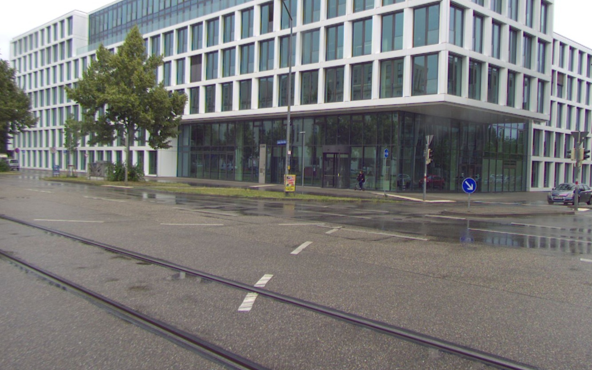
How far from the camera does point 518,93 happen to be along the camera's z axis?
122 feet

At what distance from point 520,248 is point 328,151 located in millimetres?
29533

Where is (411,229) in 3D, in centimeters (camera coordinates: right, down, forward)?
(302, 112, 1171)

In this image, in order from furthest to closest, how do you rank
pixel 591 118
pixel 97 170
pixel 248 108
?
pixel 591 118 → pixel 248 108 → pixel 97 170

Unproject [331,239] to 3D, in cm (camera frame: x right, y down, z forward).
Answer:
(75, 112, 949)

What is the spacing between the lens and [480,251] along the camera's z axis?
8872 mm

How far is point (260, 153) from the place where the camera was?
43649 millimetres

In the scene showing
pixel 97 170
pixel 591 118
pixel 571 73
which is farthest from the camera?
pixel 591 118

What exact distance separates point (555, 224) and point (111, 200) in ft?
52.1

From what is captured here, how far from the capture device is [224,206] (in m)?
16.6

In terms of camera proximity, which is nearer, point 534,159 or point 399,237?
point 399,237

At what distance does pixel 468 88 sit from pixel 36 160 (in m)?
73.5

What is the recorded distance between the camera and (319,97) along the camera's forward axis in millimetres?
37399

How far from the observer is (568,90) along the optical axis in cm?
5269

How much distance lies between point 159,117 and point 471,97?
23186 millimetres

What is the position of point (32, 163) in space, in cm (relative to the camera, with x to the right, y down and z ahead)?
(-4762, -371, 7847)

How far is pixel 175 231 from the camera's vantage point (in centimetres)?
966

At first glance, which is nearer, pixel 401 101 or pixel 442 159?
pixel 401 101

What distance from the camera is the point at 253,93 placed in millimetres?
42185

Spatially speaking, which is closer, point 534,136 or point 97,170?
point 97,170

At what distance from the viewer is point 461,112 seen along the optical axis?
36306mm

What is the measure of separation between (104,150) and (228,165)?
23370mm

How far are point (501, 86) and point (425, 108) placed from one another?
650 centimetres
